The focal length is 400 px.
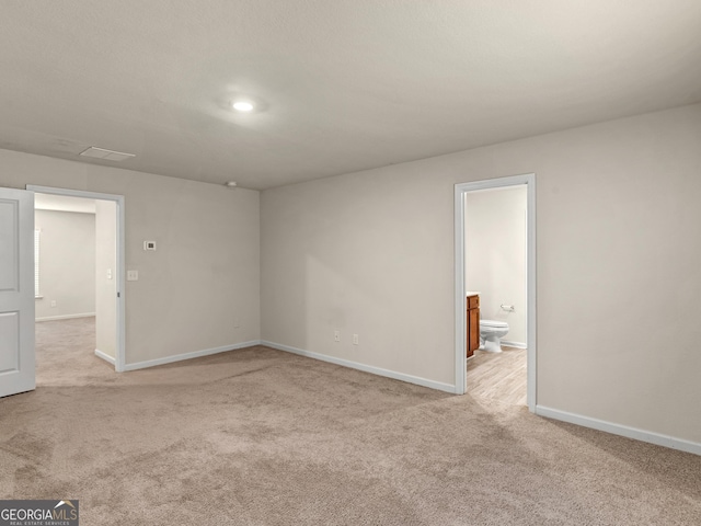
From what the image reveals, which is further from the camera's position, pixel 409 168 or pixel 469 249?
pixel 469 249

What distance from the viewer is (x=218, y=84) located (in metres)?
2.39

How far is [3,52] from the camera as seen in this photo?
2.01m

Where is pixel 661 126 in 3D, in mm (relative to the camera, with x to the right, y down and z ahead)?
(2212, -972, 2857)

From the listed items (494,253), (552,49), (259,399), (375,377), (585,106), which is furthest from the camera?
(494,253)

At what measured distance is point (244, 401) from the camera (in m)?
3.73

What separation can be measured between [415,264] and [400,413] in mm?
1542

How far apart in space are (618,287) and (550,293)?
48 centimetres

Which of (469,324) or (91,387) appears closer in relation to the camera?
(91,387)

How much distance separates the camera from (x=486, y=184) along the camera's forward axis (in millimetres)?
3725

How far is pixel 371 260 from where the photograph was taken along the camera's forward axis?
4.68m

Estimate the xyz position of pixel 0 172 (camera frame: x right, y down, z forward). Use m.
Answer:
(-3.33, -0.86, 3.81)

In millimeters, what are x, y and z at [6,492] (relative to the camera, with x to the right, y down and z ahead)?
(-1923, 1281, 2238)

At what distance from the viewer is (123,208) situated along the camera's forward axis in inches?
184

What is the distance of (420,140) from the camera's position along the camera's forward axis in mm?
3549

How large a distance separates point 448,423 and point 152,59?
3.18 metres

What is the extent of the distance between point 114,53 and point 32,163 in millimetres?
2796

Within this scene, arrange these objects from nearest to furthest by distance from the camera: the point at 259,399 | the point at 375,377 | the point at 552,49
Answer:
the point at 552,49, the point at 259,399, the point at 375,377

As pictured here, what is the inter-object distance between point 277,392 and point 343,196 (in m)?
2.41

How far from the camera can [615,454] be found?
2719 millimetres

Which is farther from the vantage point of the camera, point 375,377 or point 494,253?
point 494,253

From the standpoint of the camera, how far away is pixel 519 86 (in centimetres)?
244

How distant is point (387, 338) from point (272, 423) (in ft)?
5.67
